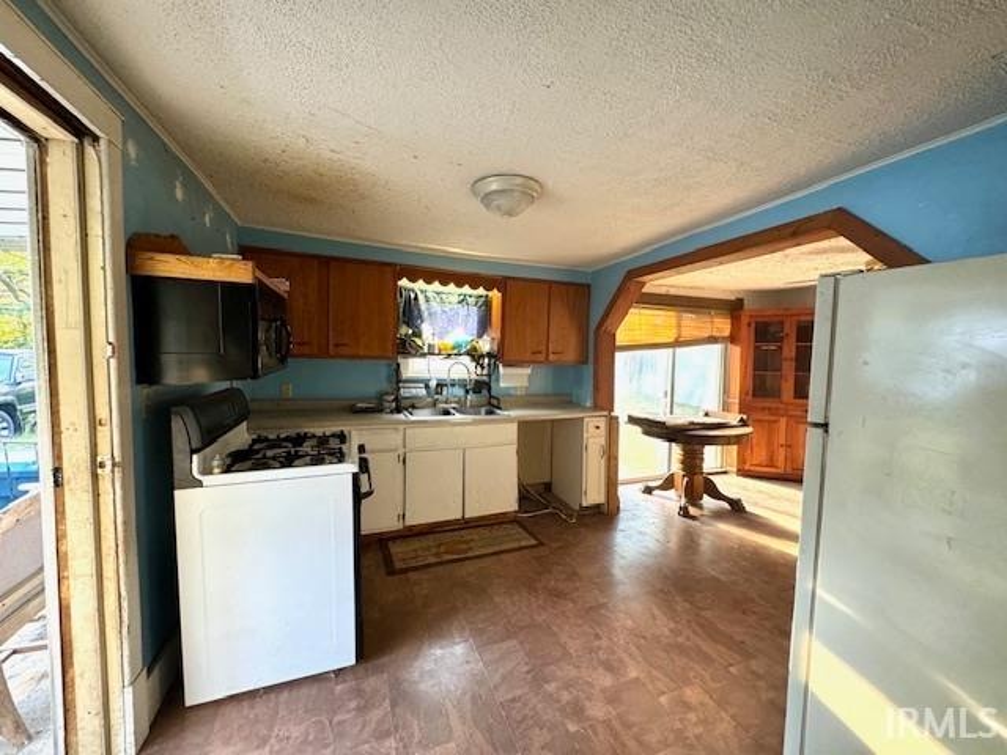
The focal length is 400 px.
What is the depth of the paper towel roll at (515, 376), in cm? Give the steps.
Opposite edges: (499, 377), (530, 377)
Physical size ≈ 29.5 cm
Apparent size = 530 - 499 = 31 px
Depth = focal length × physical size / apparent size = 400 × 29.5 / 31 = 380.6 cm
